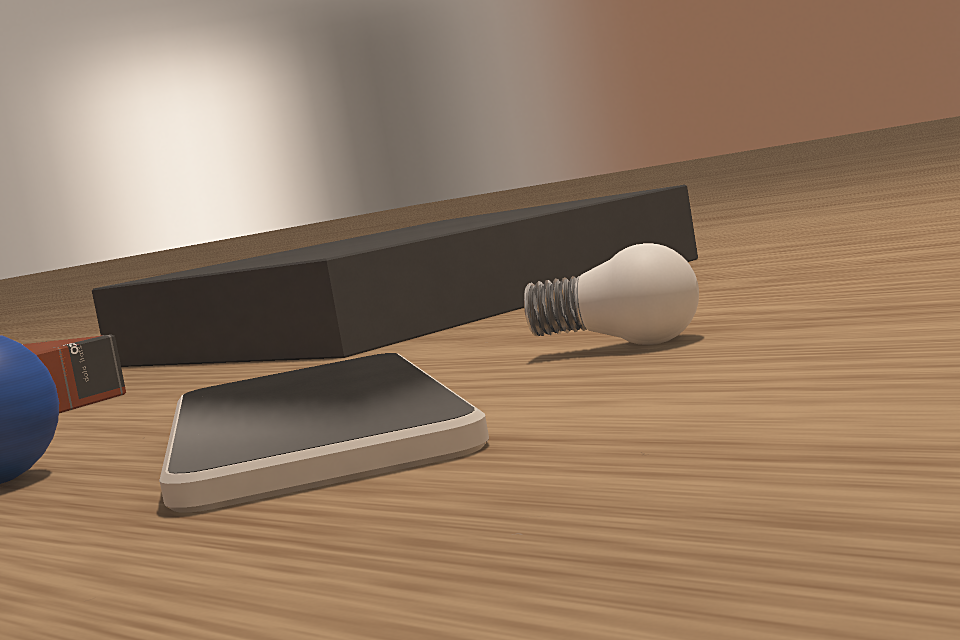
[INFO] viewer distance to pixel (257, 411) (centimeters): 32.8
[INFO] pixel (402, 458) camera distance (centimeters): 26.7
[INFO] depth of the phone at (312, 431) (centimeters): 28.4
[INFO] closest between the box at (380, 282) and the bulb at (619, 298): bulb
[INFO] depth excess of pixel (81, 323) over pixel (580, 437) (centimeters): 75.1
[INFO] estimated depth of pixel (955, 458) (centimeters): 20.5
